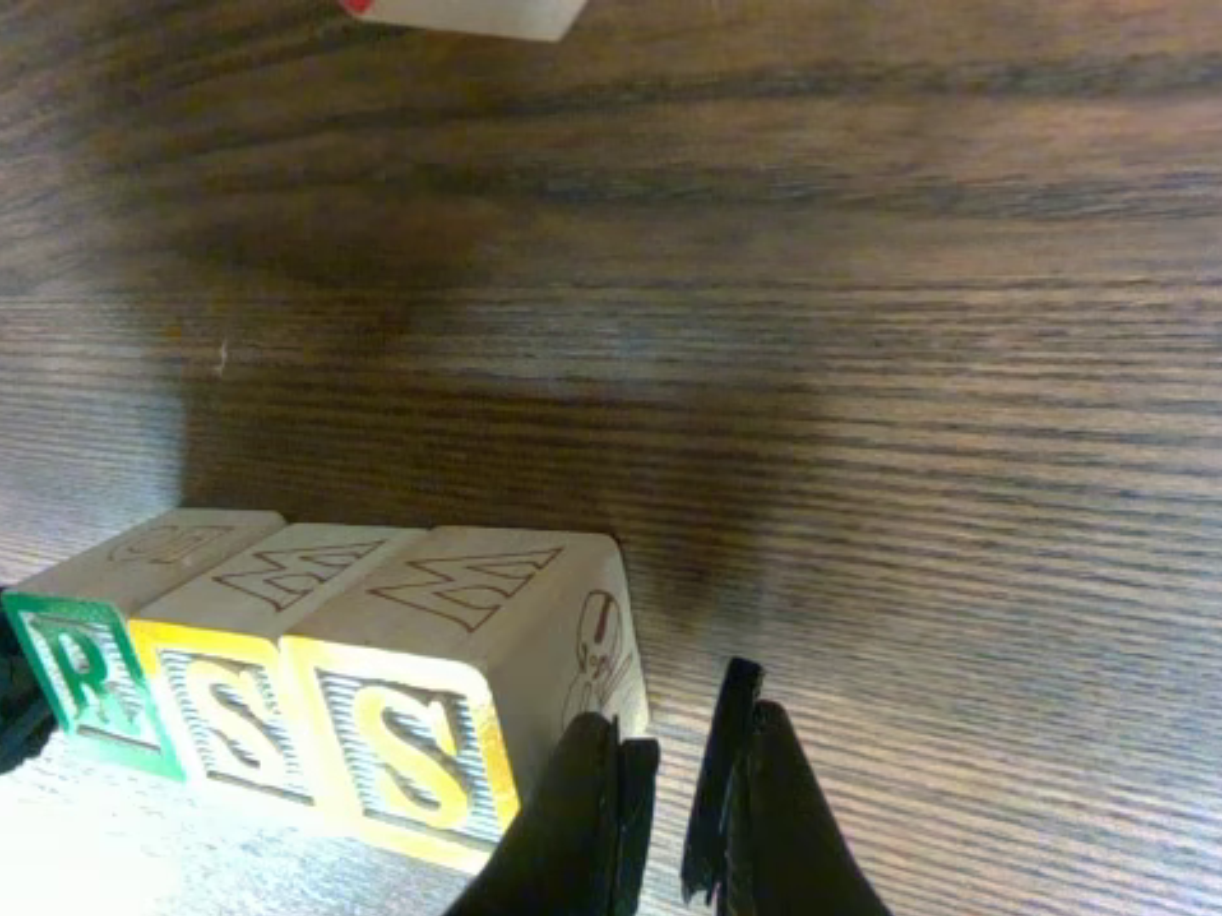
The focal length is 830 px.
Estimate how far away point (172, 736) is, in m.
0.12
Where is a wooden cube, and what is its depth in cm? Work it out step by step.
Location: (72, 603)
Endpoints: (71, 737), (158, 519)
Size in the image = sqrt((158 - 71)^2 + (737 - 519)^2) = 235 px
Physical size: about 3.7 cm
Distance from the camera = focal length * physical size / size in the image = 830 * 3.7 / 235 = 13.1 cm
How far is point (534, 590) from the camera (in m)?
0.10
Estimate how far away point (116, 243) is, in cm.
13.3
